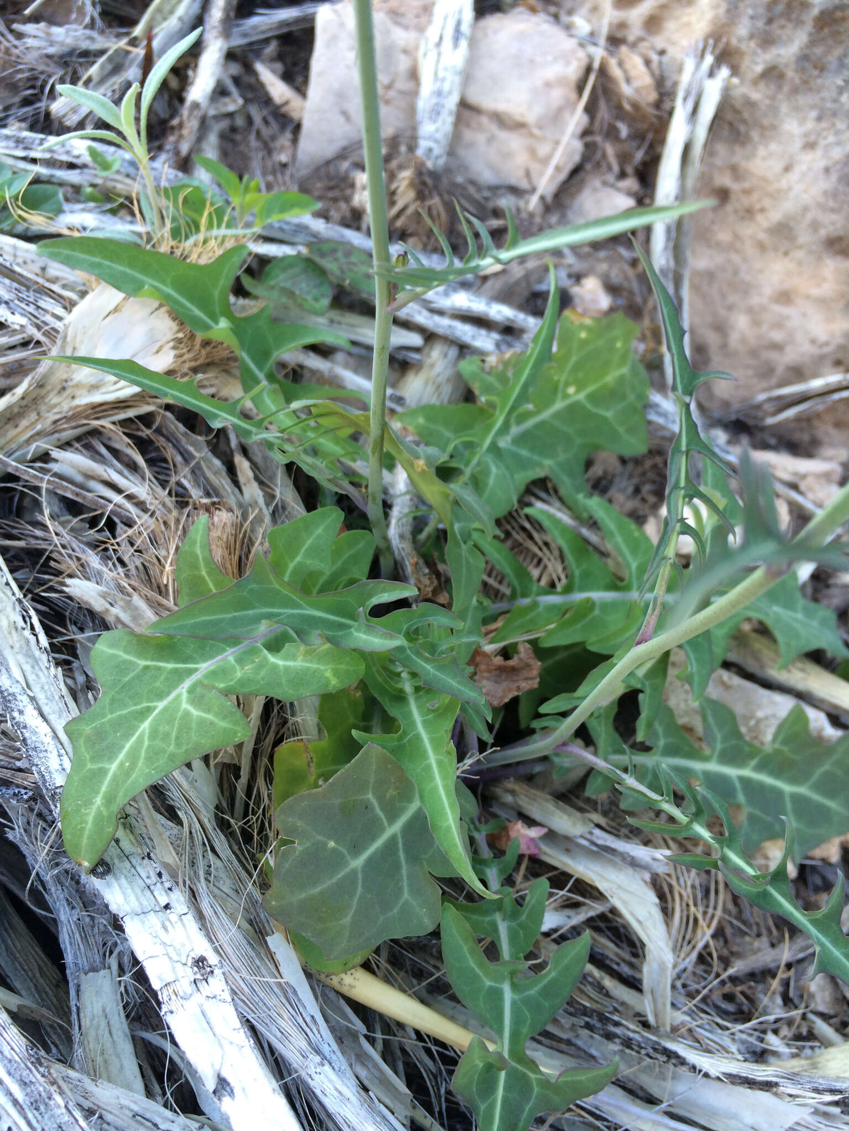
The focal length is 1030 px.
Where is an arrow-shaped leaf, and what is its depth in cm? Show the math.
Pixel: (172, 715)
Edges: (63, 789), (328, 645)
Span in the image = √((328 − 63)² + (789 − 645)²) = 302 px
Actual span ≈ 7.6 cm
Depth = focal length × actual span / span in the image = 1030 × 7.6 / 302 = 25.9 cm
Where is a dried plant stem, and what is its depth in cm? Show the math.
Pixel: (396, 1004)
Edges: (310, 968), (491, 1047)
Span in the image = √((491 − 310)² + (1047 − 968)²) = 197 px
Actual span ≈ 5.4 cm
Depth = focal length × actual span / span in the image = 1030 × 5.4 / 197 = 28.2 cm
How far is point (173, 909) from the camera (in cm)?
25.9
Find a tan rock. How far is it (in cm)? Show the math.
Pixel: (519, 101)
Edges: (507, 182), (532, 12)
Span in the image = √((532 − 507)² + (182 − 12)²) = 172 px
Actual span ≈ 7.0 cm
Depth = focal length × actual span / span in the image = 1030 × 7.0 / 172 = 41.9 cm
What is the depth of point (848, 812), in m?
0.32
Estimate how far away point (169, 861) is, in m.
0.27
